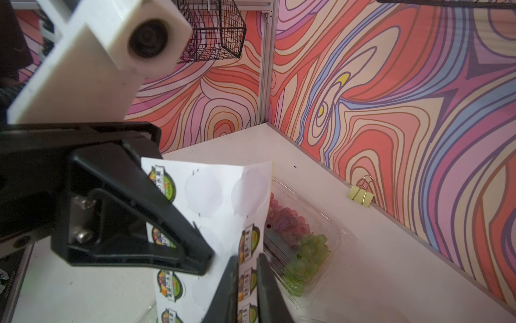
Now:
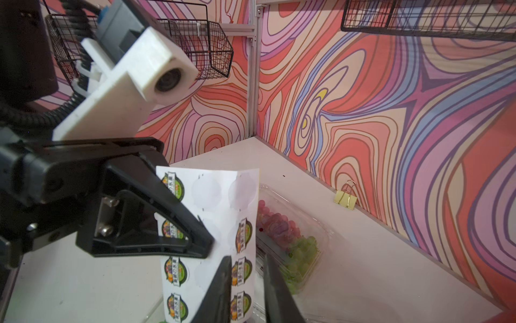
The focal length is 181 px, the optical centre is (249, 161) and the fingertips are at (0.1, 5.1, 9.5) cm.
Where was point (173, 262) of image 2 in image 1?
[166, 274]
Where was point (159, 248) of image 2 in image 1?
[147, 259]
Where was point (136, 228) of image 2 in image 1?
[124, 231]
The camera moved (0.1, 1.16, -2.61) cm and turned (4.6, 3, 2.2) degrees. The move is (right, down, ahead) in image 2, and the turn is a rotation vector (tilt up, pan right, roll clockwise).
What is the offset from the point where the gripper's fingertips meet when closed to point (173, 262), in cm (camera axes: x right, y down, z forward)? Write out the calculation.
Same point in image 1: (166, 274)
Lens distortion: small
With the camera's turn undone = (166, 274) rotated by (-4.6, -3, -2.2) degrees = (154, 302)
Disparity in y = 302 − 262 = 40 px
Pixels from centre = 302 − 161 = 141 px
Depth = (focal length × move down − pixels from centre × move ahead) ÷ disparity = (181 × 1.16 − 141 × (-2.61)) ÷ 40 = (209.96 − (-368.01)) ÷ 40 = 577.97 ÷ 40 = 14.4 cm
Right of the camera ≈ -6.0 cm
Down from the camera ≈ 7.5 cm
From the fingertips = (right, down, depth) − fingertips = (-6.0, 7.5, 14.4) − (0.1, 5.1, 9.5) = (-6.1, 2.4, 4.9) cm
Between the fingers? no
